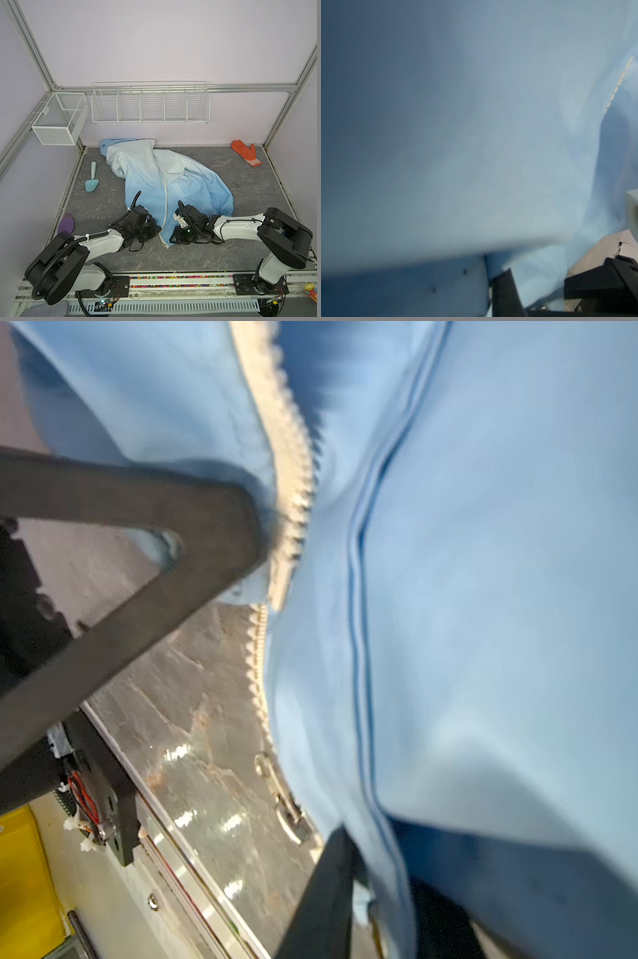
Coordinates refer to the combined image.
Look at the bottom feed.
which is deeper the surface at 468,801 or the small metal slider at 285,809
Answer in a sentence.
When the surface at 468,801 and the small metal slider at 285,809 are compared by camera distance, the farther is the small metal slider at 285,809.

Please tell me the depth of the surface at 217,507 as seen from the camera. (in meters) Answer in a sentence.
The estimated depth of the surface at 217,507 from the camera is 0.087 meters.

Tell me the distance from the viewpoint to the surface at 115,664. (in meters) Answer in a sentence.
The surface at 115,664 lies at roughly 0.095 meters from the camera.

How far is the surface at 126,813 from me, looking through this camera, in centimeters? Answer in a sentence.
Looking through the camera, the surface at 126,813 is about 27.2 centimeters away.

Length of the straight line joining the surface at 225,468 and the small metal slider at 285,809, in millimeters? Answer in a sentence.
The distance separating the surface at 225,468 and the small metal slider at 285,809 is roughly 97 millimeters.

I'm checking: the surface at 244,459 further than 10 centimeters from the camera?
no

